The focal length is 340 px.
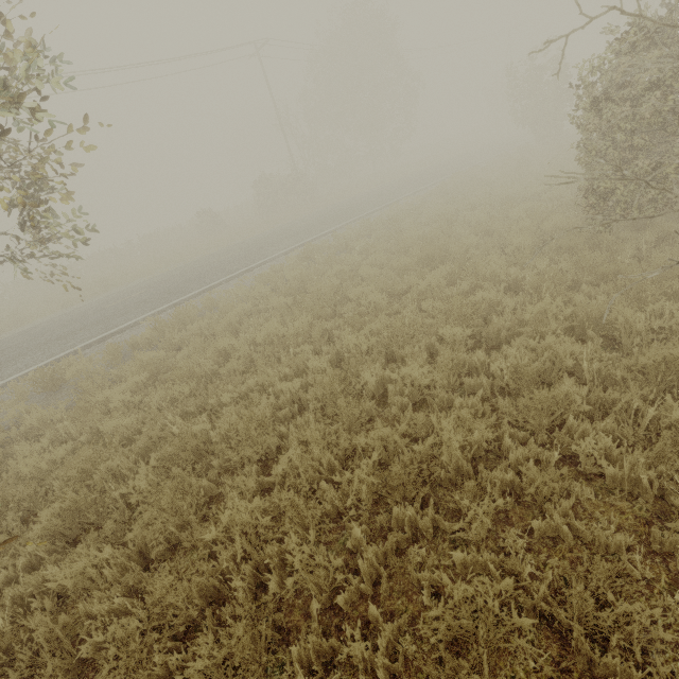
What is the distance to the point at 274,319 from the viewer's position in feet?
25.3

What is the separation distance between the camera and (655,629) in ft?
7.63

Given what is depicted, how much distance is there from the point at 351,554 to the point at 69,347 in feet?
37.2

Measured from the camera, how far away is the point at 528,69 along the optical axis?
23266mm

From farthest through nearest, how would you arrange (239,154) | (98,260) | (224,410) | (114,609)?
1. (239,154)
2. (98,260)
3. (224,410)
4. (114,609)

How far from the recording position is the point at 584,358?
408 cm

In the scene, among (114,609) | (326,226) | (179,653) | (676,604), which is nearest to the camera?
(676,604)

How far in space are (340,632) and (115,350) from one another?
28.0 feet

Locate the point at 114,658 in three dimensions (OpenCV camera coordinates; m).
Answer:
(-1.84, 2.60, 2.77)

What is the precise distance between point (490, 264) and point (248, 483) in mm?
6152

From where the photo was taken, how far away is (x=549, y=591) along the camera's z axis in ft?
7.89

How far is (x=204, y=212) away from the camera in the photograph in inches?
1101

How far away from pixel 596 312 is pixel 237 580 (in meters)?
5.57

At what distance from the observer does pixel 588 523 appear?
2990mm

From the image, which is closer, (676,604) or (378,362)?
(676,604)

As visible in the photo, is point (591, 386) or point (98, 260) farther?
point (98, 260)

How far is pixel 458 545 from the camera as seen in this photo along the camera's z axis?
3.10 meters

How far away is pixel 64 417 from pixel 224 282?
7541 mm

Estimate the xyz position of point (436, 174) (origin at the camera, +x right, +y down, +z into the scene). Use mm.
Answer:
(7019, -11928, 24547)

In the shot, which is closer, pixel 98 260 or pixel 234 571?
pixel 234 571

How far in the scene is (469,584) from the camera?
2.83 metres

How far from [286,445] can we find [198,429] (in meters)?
1.61

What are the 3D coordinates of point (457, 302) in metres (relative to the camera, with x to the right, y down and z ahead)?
(2.01, -0.62, 5.76)
